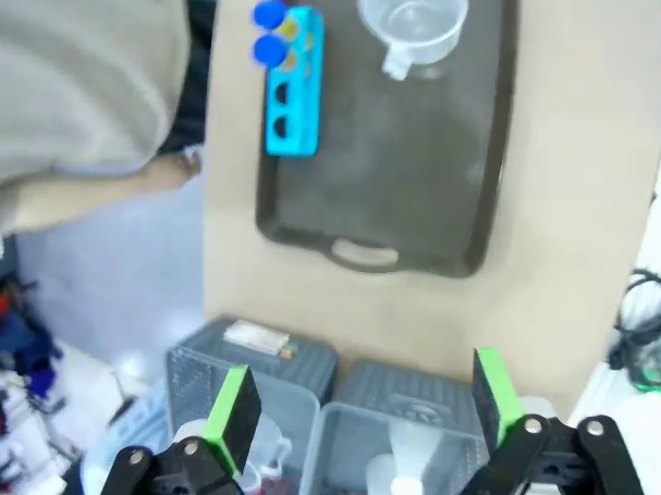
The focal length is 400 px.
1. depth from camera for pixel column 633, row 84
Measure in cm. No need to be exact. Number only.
35
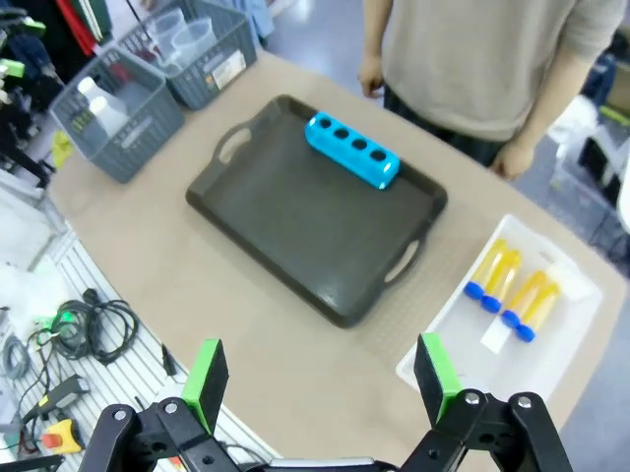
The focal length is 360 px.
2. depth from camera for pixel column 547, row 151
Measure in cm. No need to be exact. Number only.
157
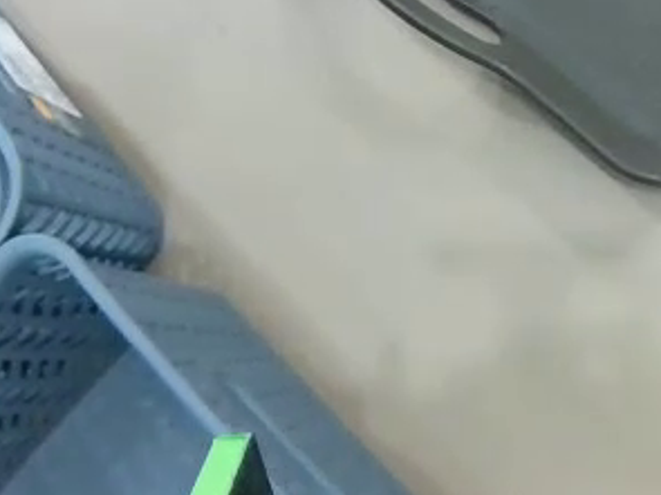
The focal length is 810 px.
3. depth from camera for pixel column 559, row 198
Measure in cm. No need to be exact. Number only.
33
